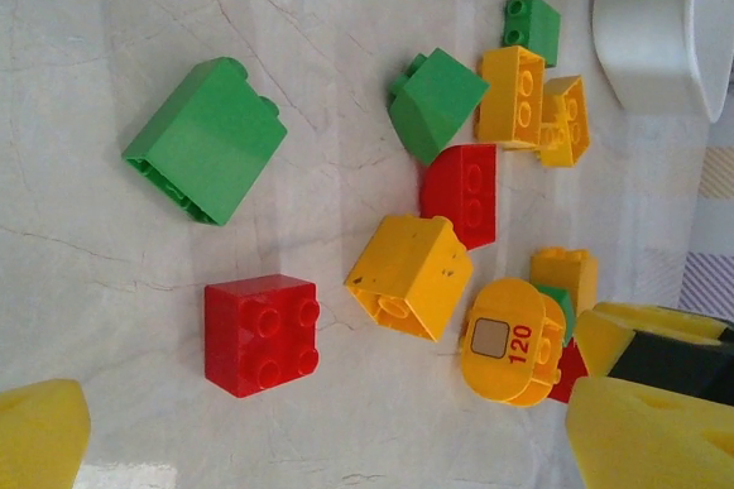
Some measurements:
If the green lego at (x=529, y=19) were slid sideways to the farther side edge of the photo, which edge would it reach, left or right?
Left

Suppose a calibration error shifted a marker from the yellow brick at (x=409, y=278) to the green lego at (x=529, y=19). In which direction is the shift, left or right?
Right

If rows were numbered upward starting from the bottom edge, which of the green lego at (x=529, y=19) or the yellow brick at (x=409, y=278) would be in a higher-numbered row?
The green lego

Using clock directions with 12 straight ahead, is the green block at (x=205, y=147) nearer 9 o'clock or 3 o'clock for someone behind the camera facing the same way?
9 o'clock

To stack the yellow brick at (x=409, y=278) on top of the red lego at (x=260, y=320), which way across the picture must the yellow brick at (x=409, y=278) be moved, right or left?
Left

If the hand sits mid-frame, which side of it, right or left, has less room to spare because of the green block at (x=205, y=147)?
Left

